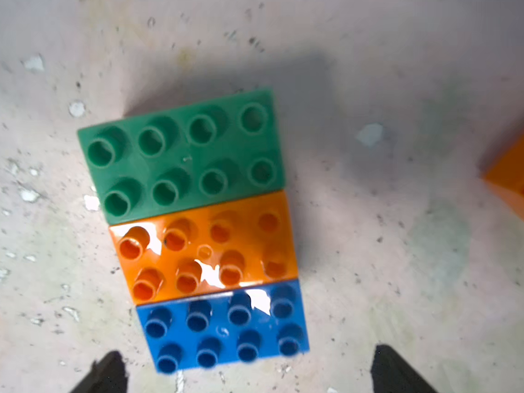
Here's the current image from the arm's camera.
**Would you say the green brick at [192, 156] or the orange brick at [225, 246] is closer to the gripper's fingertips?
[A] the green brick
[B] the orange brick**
[B] the orange brick

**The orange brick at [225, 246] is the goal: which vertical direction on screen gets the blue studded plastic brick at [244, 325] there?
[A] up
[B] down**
[A] up

